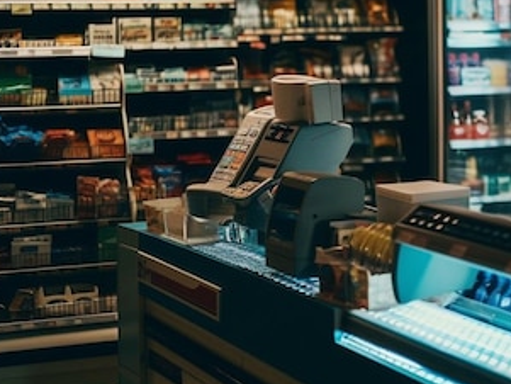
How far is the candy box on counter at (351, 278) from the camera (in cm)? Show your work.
Opposite edges: (316, 274), (391, 274)
Actual size ~ 22.7 cm
Apparent size = 391 - 316 = 75 px
Focal length ~ 1280 px
Distance from the camera = focal length * actual size / apparent size = 1280 * 22.7 / 75 = 387.4 cm
